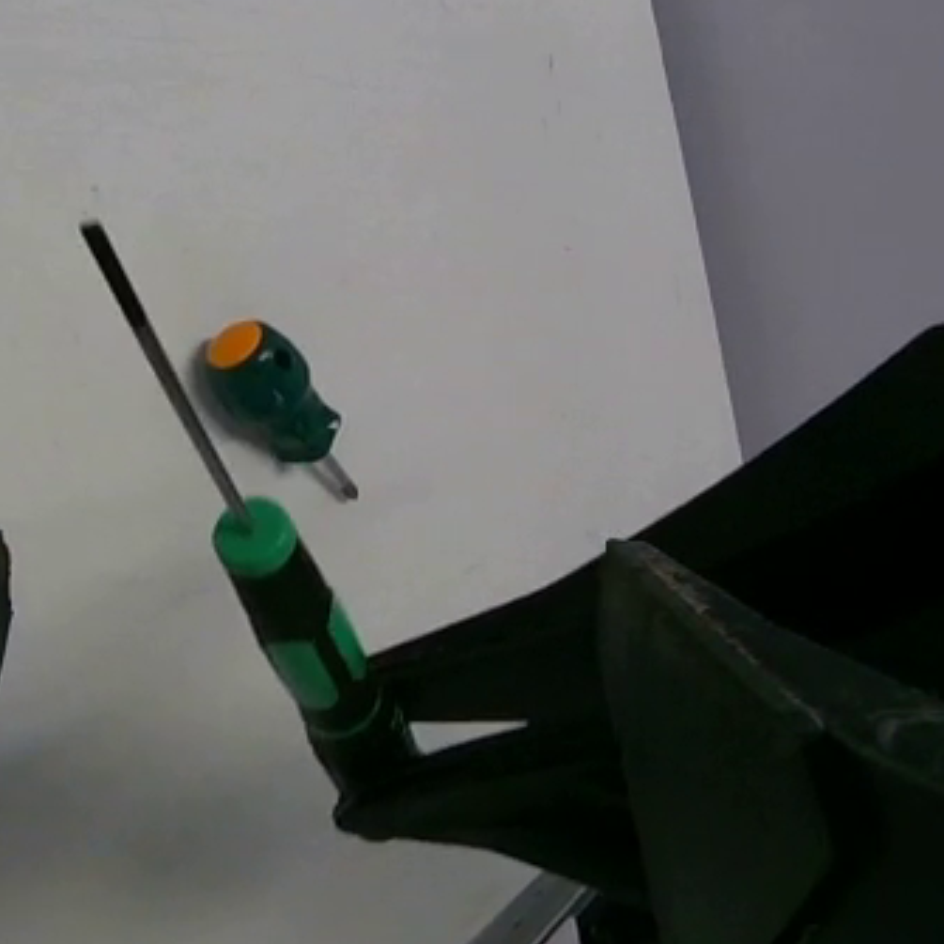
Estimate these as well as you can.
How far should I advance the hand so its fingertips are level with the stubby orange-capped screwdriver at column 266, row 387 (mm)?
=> Looks like 182 millimetres.
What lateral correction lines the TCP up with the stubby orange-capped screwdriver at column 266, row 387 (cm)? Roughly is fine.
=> Maybe 2 centimetres to the left.
